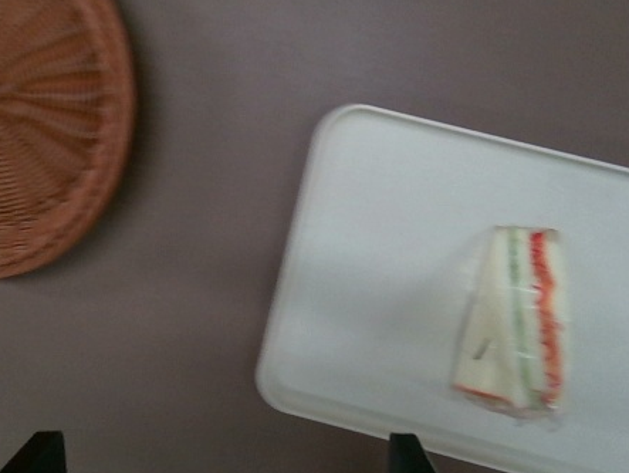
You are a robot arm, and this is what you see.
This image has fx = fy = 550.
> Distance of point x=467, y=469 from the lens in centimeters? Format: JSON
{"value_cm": 48}
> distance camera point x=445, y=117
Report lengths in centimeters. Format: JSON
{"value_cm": 44}
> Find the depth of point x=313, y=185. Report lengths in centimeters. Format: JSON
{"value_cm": 45}
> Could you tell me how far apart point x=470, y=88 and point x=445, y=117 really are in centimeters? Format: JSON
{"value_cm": 3}
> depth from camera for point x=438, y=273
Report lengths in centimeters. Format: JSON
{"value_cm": 45}
